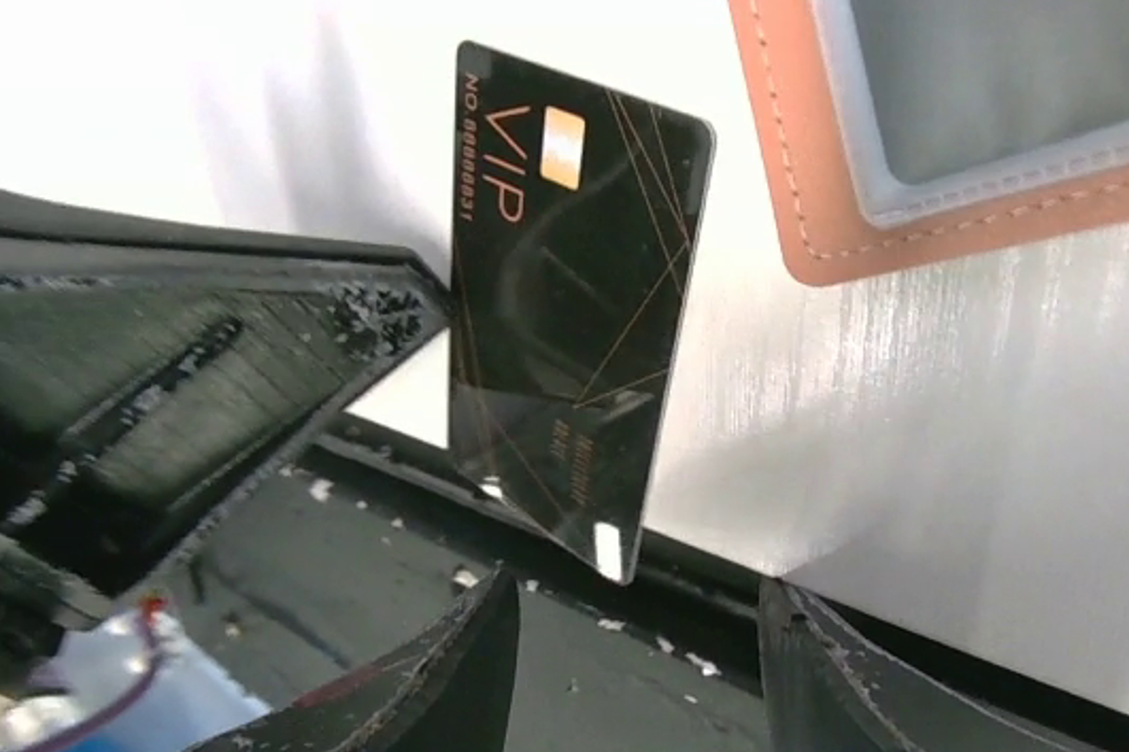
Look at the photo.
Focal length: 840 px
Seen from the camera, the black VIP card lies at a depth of 5.2 inches.
